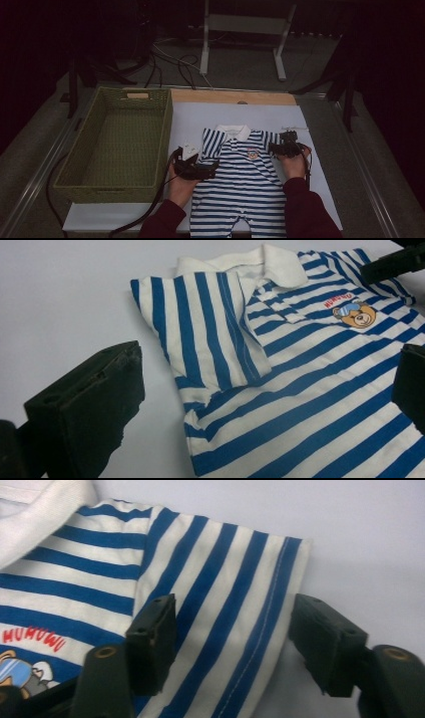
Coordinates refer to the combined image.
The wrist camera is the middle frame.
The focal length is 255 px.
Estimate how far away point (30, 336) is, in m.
0.17
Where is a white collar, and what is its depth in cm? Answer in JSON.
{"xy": [277, 260], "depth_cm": 27.5}
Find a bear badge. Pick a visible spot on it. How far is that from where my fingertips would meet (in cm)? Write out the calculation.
Where the fingertips would meet: pixel (265, 359), depth ~ 11.4 cm
Bear badge: pixel (354, 313), depth ~ 24.5 cm
Ahead = object depth - fingertip depth = 24.5 - 11.4 = 13.1 cm
Right of the fingertips ~ 9.8 cm
Down from the fingertips ~ -3.7 cm
Distance = sqrt(ahead**2 + right**2 + down**2) = sqrt(13.1**2 + 9.8**2 + (-3.7)**2) = 16.8 cm
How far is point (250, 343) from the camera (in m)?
0.17
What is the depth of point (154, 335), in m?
0.19
